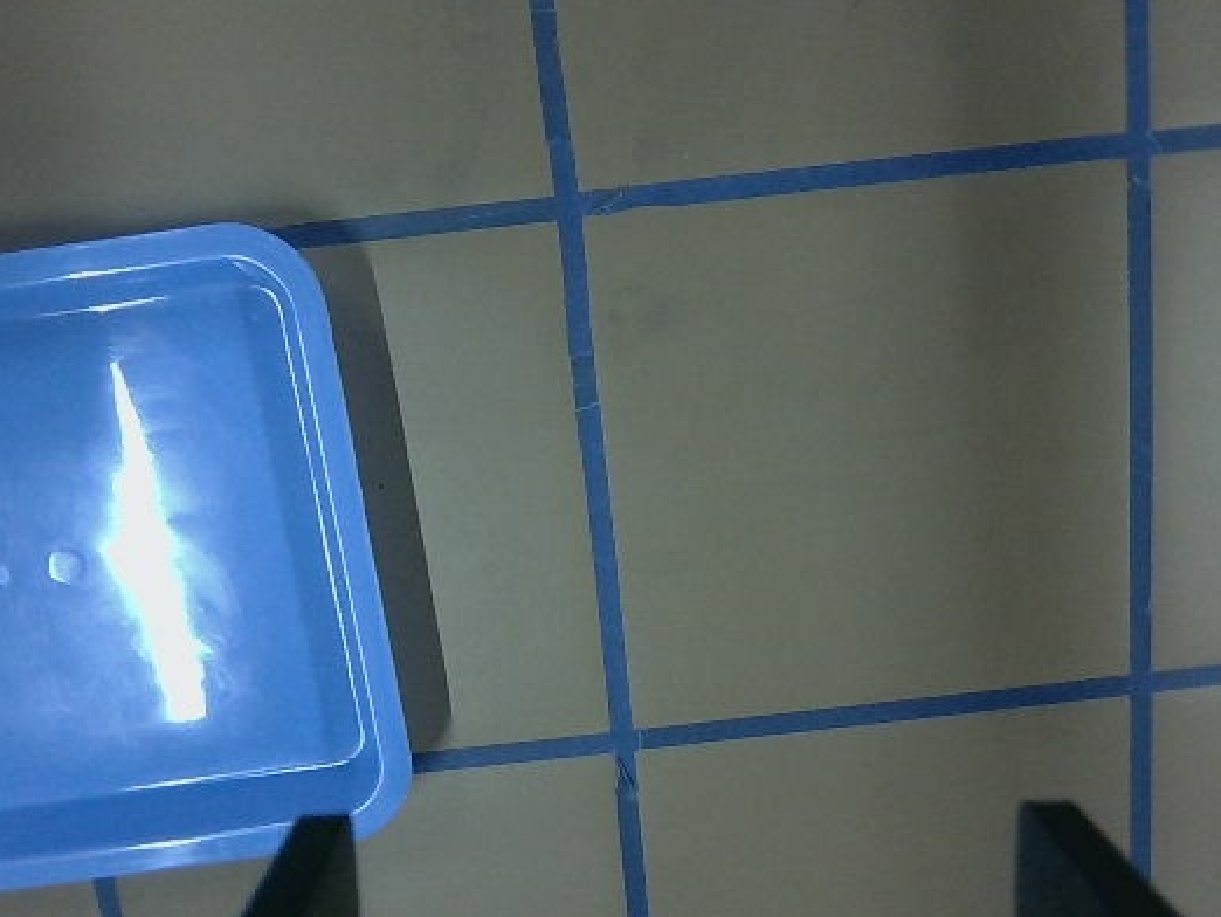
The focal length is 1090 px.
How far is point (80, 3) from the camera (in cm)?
42.8
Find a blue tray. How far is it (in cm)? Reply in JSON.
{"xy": [118, 651], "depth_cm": 48.0}
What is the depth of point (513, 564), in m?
0.478
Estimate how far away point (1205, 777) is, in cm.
50.6
